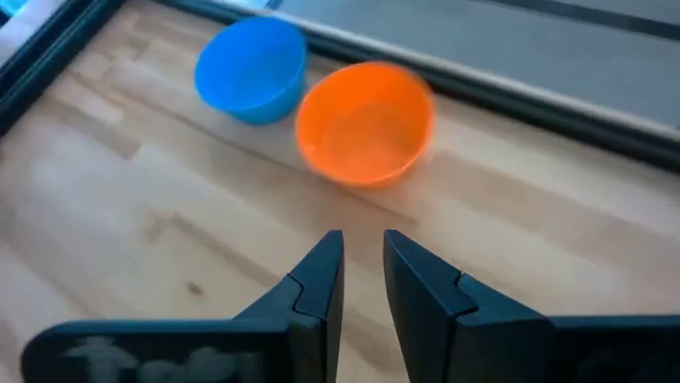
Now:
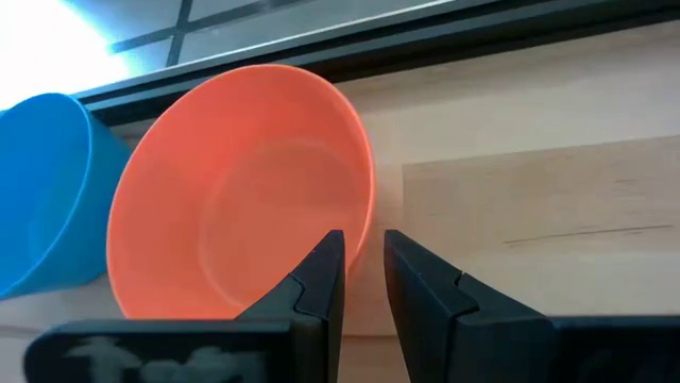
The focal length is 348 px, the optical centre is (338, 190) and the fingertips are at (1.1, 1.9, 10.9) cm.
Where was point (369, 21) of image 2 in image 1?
[461, 73]
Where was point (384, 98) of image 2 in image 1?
[447, 112]
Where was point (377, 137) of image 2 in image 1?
[434, 129]
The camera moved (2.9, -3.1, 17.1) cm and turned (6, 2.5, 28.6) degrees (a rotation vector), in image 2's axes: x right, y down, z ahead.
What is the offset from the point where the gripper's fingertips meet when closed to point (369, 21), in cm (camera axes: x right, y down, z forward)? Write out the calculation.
Match in image 1: (461, 73)
Lens distortion: small
Corrected for the turn = (461, 73) rotated by (-6, -2.5, -28.6) degrees = (382, 74)
Shift in y = 74 − 21 = 53 px
Pixels from centre = 74 − 190 = -116 px
Depth = (focal length × move down − pixels from centre × move ahead) ÷ shift = (348 × (-3.1) − (-116) × 17.1) ÷ 53 = (-1078.8 − (-1983.6)) ÷ 53 = 904.8 ÷ 53 = 17.1 cm
Right of the camera = (x − centre x) × depth ÷ focal length = (369 − 338) × 17.1 ÷ 348 = 1.5 cm
Down from the camera = (y − centre y) × depth ÷ focal length = (21 − 190) × 17.1 ÷ 348 = -8.3 cm
Offset = (right, down, depth) − fingertips = (1.5, -8.3, 17.1) − (1.1, 1.9, 10.9) = (0.4, -10.2, 6.2) cm
Between the fingers? no
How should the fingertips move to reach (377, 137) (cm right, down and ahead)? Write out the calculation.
Match in image 1: (434, 129)
Lens distortion: small
Corrected for the turn = (434, 129) rotated by (-6, -2.5, -28.6) degrees = (386, 131)
Shift in x = 386 − 377 = 9 px, too small to triangulate
Depth ≈ 17.6 cm
Right of the camera = (x − centre x) × depth ÷ focal length = (377 − 338) × 17.6 ÷ 348 = 2.0 cm
Down from the camera = (y − centre y) × depth ÷ focal length = (137 − 190) × 17.6 ÷ 348 = -2.7 cm
Offset = (right, down, depth) − fingertips = (2.0, -2.7, 17.6) − (1.1, 1.9, 10.9) = (0.9, -4.6, 6.7) cm
Between the fingers? no
